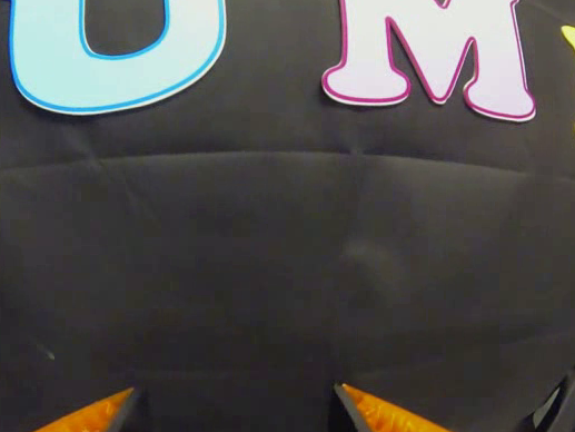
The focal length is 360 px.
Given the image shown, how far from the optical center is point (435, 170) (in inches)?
20.51

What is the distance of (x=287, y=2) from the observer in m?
0.42

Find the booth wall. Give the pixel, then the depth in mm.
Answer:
(233, 268), 536 mm

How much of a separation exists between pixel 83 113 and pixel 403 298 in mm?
592

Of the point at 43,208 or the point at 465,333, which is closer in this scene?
the point at 43,208

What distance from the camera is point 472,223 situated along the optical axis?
0.56m

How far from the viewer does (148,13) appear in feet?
1.32

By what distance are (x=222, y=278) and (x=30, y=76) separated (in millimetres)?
468

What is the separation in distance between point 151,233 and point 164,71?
0.27m

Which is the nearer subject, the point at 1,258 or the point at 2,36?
the point at 2,36

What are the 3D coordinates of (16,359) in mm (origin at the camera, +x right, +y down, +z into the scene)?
(-543, 316, 529)

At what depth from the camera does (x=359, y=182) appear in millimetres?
515

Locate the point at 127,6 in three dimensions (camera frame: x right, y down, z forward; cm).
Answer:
(-20.5, -34.8, 39.3)

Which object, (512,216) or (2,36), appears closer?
(2,36)

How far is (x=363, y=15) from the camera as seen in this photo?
0.43 meters

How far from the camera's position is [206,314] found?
0.55 m

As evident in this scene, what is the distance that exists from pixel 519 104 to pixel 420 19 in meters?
0.23

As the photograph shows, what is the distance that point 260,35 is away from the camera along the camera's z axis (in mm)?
433
